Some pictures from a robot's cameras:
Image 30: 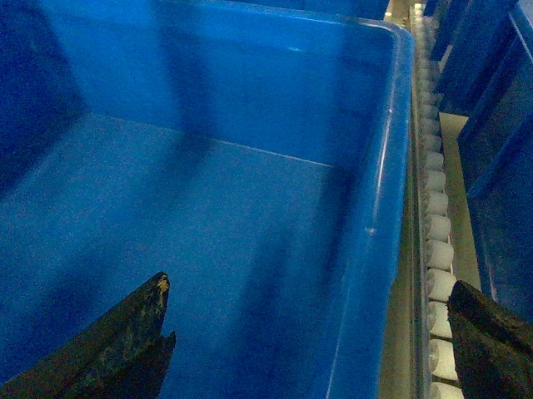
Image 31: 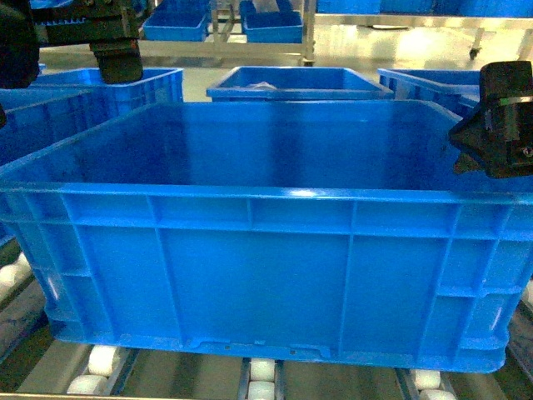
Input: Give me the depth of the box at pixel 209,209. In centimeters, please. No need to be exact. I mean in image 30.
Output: 34 cm
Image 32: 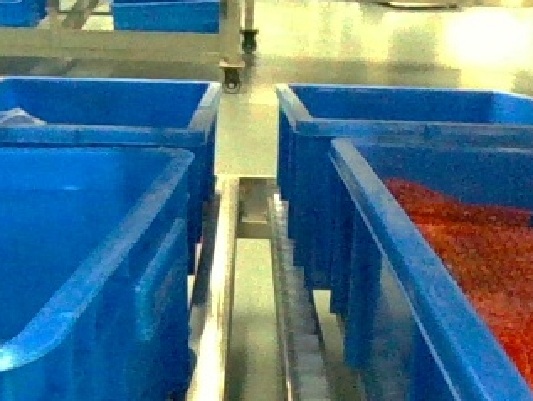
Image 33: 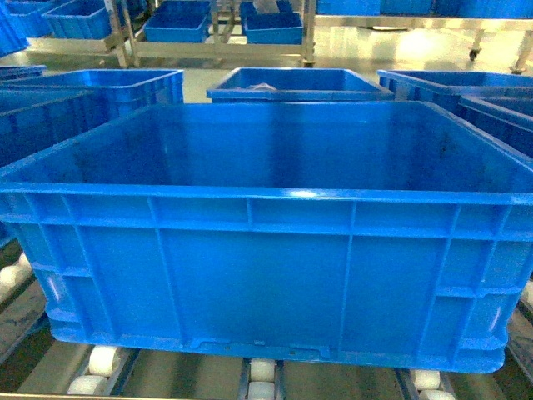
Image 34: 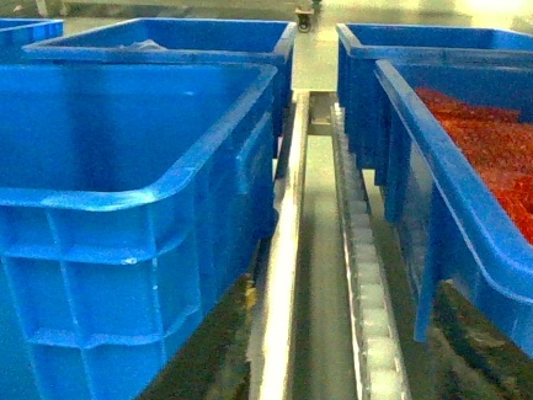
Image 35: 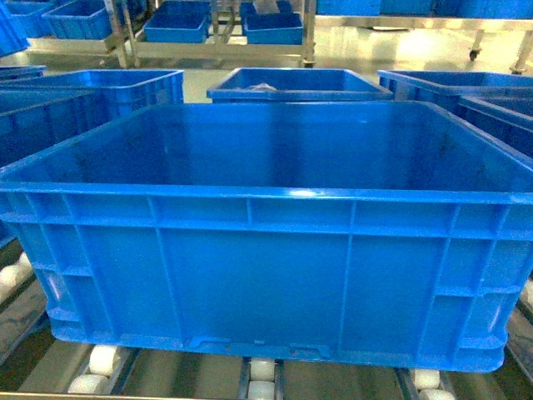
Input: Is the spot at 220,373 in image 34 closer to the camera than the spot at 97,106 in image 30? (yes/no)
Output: yes
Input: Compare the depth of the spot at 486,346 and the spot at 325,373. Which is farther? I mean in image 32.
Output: the spot at 325,373
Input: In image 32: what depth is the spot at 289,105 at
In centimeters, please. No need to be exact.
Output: 85 cm
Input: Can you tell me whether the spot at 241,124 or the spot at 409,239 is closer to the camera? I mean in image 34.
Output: the spot at 241,124
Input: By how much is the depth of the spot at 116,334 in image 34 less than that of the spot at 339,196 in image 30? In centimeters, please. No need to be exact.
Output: 11 cm
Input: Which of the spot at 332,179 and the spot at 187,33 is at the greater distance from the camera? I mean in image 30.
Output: the spot at 332,179
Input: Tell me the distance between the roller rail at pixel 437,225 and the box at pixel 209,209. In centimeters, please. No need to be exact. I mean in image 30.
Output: 24 cm
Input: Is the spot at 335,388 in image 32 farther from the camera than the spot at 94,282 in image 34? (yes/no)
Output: yes
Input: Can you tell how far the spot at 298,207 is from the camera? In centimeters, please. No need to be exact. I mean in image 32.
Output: 75 cm
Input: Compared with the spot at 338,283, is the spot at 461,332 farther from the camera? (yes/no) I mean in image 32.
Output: no
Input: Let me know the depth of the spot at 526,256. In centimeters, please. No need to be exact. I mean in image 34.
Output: 18 cm
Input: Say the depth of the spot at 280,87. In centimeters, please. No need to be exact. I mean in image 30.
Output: 32 cm
